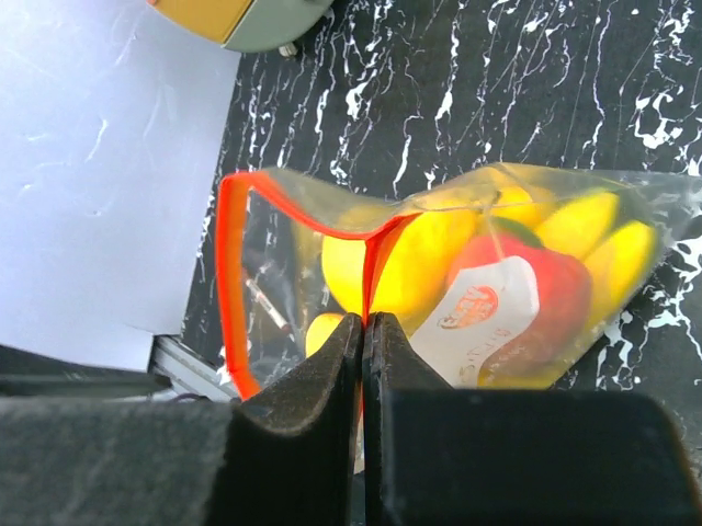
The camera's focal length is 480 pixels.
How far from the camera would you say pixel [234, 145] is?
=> ~690 millimeters
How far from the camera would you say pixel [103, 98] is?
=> ~638 millimeters
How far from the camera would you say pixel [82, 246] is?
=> ~660 millimeters
